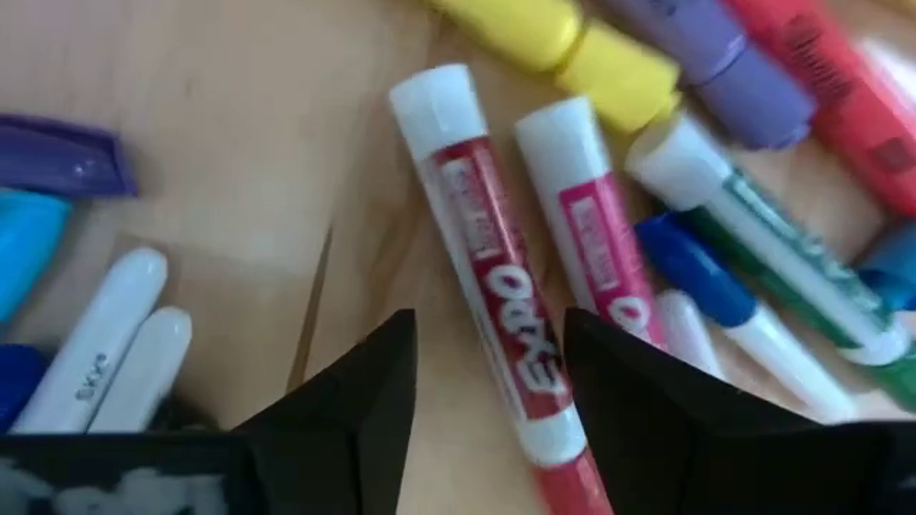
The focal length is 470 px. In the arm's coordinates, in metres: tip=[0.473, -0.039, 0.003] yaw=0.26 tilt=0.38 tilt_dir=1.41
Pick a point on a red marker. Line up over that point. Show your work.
Red marker: at (487, 265)
Where the gripper would land: (499, 336)
Offset right in the image: about -0.005 m
Offset up in the image: about 0.017 m
Image right, in the arm's axes = (cos(yaw), sin(yaw)) = (cos(0.26), sin(0.26)) = (0.966, 0.257)
Image up, in the arm's axes = (-sin(yaw), cos(yaw)) = (-0.257, 0.966)
Move = offset right * image right + offset up * image up = -0.005 * (0.966, 0.257) + 0.017 * (-0.257, 0.966) = (-0.009, 0.015) m
Target = tip + move = (0.473, -0.039) + (-0.009, 0.015) = (0.464, -0.024) m
Length of the move = sqrt((-0.009)^2 + 0.015^2) = 0.017 m
Lined up before moving (within 0.02 m)? 0.017 < 0.02, so yes
